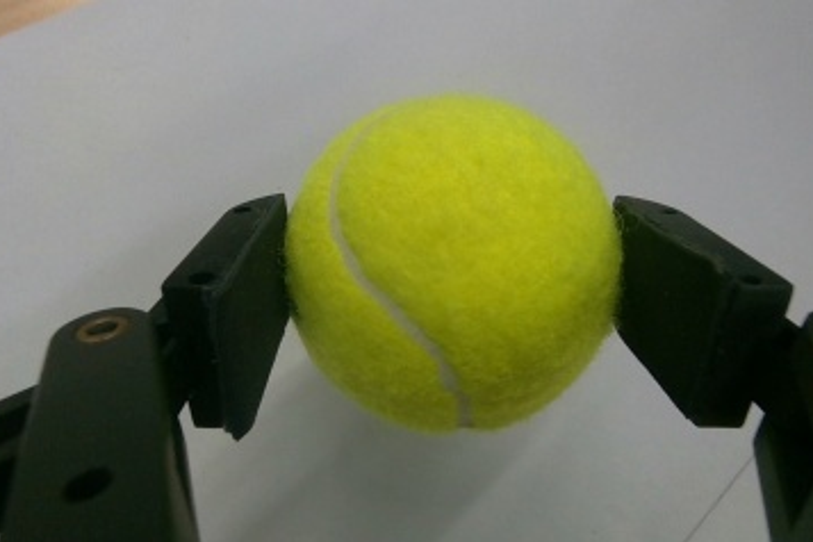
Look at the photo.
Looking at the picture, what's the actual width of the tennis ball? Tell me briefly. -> That'd be about 6.6 centimetres.
